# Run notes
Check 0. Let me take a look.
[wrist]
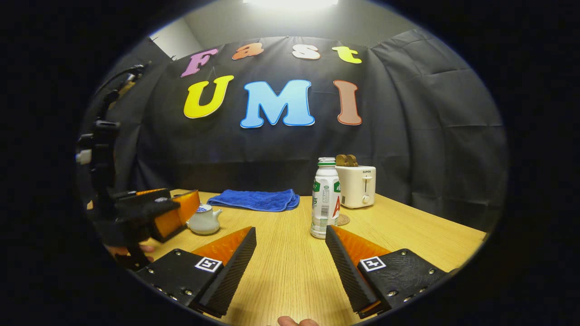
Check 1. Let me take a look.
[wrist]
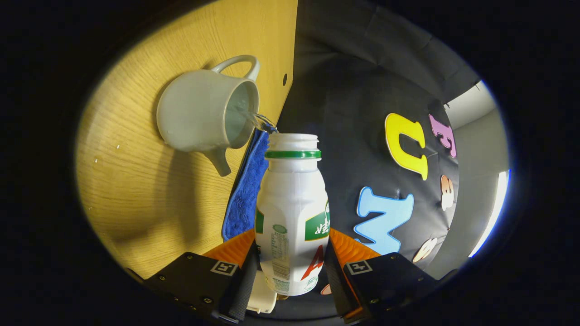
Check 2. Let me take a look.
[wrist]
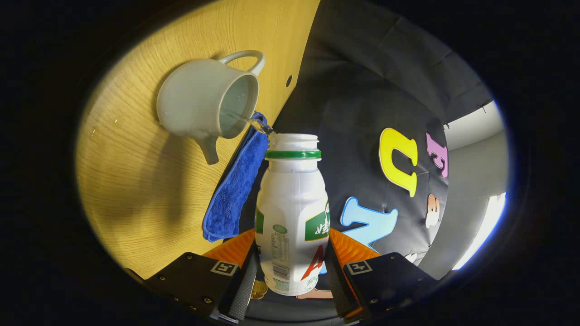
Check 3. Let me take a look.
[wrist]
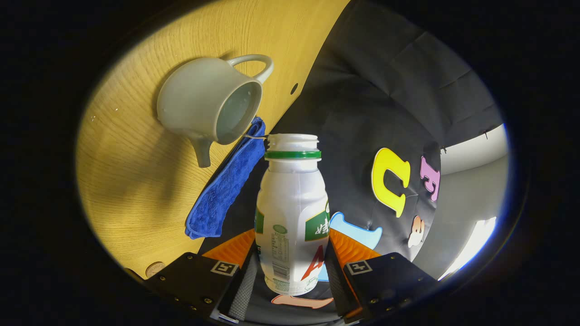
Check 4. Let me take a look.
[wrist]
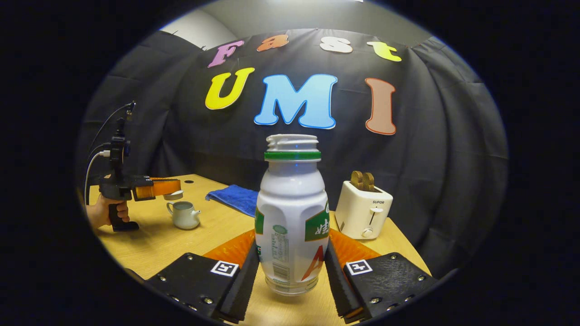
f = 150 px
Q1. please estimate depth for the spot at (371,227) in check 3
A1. 461 mm

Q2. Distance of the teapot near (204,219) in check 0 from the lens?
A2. 266 mm

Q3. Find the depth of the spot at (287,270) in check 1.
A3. 86 mm

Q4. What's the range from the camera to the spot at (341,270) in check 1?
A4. 63 mm

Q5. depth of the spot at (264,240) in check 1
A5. 91 mm

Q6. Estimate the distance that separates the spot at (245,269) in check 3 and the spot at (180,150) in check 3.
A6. 192 mm

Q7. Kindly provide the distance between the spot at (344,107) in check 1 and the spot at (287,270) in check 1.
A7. 583 mm

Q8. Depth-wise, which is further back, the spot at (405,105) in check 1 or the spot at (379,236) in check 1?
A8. the spot at (405,105) in check 1

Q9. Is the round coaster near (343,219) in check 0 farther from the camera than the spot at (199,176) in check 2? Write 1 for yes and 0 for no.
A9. 1

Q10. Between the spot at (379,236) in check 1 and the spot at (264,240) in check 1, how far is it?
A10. 516 mm

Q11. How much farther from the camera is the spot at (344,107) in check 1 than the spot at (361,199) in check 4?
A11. 165 mm

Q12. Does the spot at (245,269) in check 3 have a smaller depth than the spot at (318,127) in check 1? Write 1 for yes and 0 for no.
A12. 1

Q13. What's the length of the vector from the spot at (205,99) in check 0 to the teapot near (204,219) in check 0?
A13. 732 mm

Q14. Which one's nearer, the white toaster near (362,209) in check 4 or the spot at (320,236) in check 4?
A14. the spot at (320,236) in check 4

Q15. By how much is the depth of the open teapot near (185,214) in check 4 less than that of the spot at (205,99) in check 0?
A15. 354 mm

